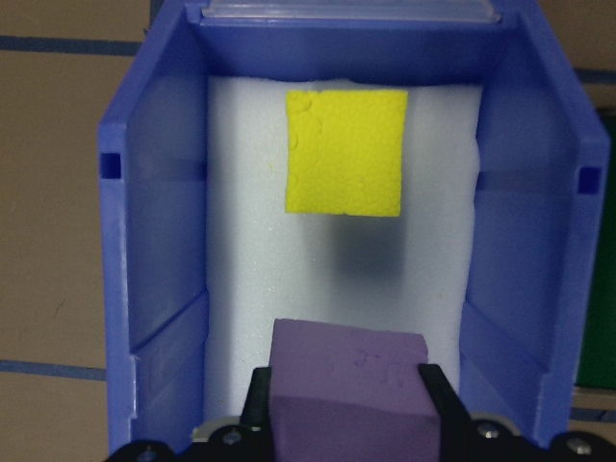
Question: Depth reading at the spot at pixel x=553, y=15? Tell me briefly.
Answer: 29.1 cm or so.

Question: Tell me the distance from the camera to the spot at pixel x=94, y=277. Tell me briefly.
Answer: About 32.9 cm from the camera.

Question: Now determine: the spot at pixel x=157, y=79 or the spot at pixel x=296, y=59, which is farther from the camera? Tell me briefly.
Answer: I'd go with the spot at pixel x=296, y=59.

Question: distance from camera to the spot at pixel x=295, y=100? Tell me briefly.
Answer: Maybe 21.5 cm.

